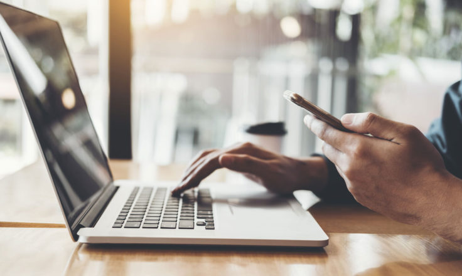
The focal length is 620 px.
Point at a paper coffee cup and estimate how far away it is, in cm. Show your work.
Position in the image: (266, 135)
Edges: (243, 132), (283, 137)
Span in the image = √((283 − 243)² + (137 − 132)²) = 40 px
Actual span ≈ 7.5 cm
Distance = focal length × actual span / span in the image = 620 × 7.5 / 40 = 116.2 cm
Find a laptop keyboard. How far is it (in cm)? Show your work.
Position in the image: (166, 211)
Edges: (121, 211), (211, 209)
Span in the image = √((211 − 121)² + (211 − 209)²) = 90 px
Actual span ≈ 12.2 cm
Distance = focal length × actual span / span in the image = 620 × 12.2 / 90 = 84.0 cm
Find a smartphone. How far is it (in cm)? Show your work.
Position in the image: (314, 110)
Edges: (284, 91), (352, 132)
Span in the image = √((352 − 284)² + (132 − 91)²) = 79 px
Actual span ≈ 9.8 cm
Distance = focal length × actual span / span in the image = 620 × 9.8 / 79 = 76.9 cm
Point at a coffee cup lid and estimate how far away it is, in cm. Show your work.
Position in the image: (267, 128)
Edges: (243, 129), (285, 128)
Span in the image = √((285 − 243)² + (129 − 128)²) = 42 px
Actual span ≈ 7.7 cm
Distance = focal length × actual span / span in the image = 620 × 7.7 / 42 = 113.7 cm
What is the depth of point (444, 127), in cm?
107.3
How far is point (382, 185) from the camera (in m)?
0.774
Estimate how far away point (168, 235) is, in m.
0.757
